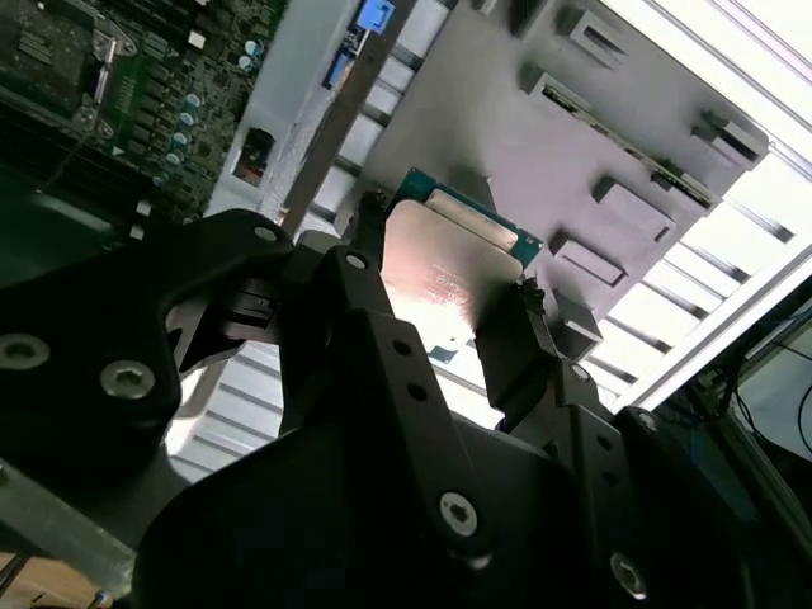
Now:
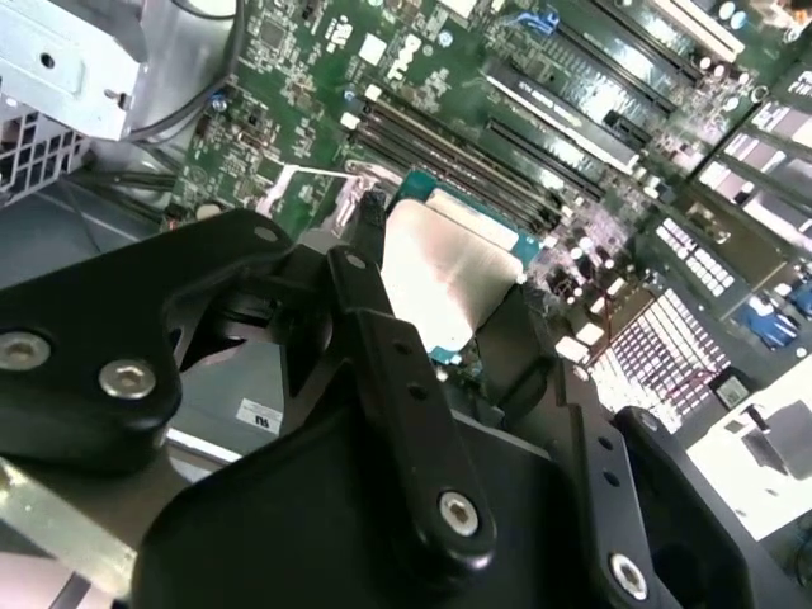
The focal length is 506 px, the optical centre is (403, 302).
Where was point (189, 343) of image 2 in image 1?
on the gripper
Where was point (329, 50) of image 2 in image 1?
out of view
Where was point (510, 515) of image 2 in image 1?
on the gripper
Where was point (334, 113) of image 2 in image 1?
out of view
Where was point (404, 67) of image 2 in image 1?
out of view
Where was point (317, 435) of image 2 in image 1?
on the gripper
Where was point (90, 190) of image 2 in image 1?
out of view
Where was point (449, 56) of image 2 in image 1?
out of view
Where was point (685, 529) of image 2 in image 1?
on the gripper
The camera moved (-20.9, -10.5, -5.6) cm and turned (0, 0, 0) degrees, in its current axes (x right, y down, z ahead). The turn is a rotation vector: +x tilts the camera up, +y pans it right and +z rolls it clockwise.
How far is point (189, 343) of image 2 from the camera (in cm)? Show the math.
Same point in image 1: it moves with the camera, so can't triangulate
Depth ≈ 9.3 cm
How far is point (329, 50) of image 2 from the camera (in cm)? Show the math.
Same point in image 1: out of view, so can't triangulate
Depth ≈ 29.0 cm
